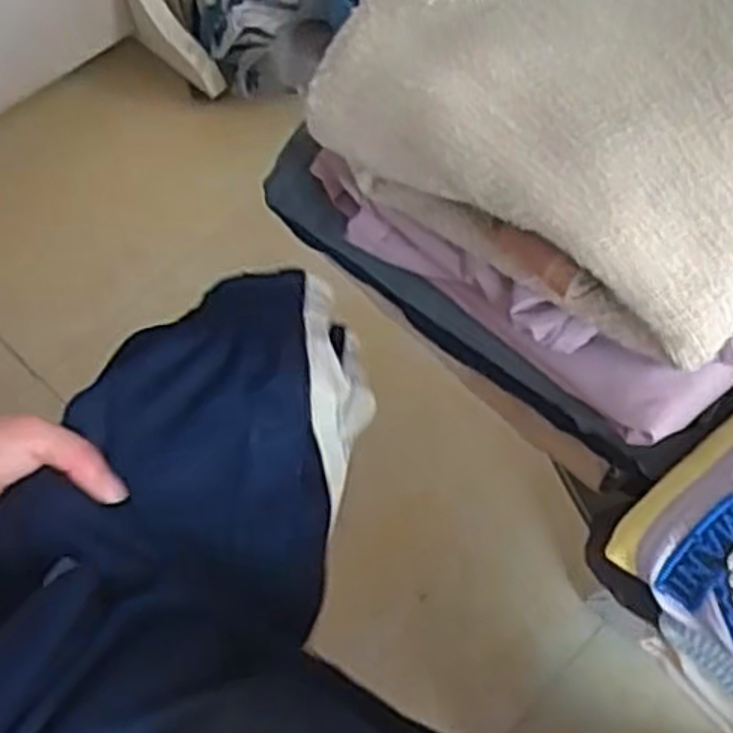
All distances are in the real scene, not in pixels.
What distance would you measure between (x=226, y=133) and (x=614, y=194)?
3.082 feet

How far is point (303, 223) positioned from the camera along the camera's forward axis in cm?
46.4

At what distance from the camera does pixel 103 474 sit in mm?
489

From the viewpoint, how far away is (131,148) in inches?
45.98

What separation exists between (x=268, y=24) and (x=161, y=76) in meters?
0.15

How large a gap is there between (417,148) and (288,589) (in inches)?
10.86

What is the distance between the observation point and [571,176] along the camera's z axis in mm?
304

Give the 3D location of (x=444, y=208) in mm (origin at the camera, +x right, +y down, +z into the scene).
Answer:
(31, -61, 370)

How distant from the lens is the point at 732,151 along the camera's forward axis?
302 millimetres

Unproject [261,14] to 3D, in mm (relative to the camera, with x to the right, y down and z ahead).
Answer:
(-119, -401, 1103)

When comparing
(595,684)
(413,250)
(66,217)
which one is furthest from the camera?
(66,217)

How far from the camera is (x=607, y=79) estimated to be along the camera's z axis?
0.32m

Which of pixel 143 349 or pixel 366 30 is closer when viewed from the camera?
pixel 366 30

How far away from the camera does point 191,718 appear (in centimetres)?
39.5

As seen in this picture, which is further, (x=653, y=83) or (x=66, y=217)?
(x=66, y=217)

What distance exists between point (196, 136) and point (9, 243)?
0.841 ft

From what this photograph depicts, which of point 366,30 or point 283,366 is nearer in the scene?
point 366,30

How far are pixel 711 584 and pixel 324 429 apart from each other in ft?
0.79

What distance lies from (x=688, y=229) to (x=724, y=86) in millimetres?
53

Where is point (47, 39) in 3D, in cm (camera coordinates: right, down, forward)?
(-36.9, -37.9, 113.4)

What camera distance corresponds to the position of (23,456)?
1.608ft

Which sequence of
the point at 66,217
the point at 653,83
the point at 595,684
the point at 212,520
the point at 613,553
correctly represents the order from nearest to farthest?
the point at 653,83 → the point at 613,553 → the point at 212,520 → the point at 595,684 → the point at 66,217

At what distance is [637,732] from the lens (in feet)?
2.61
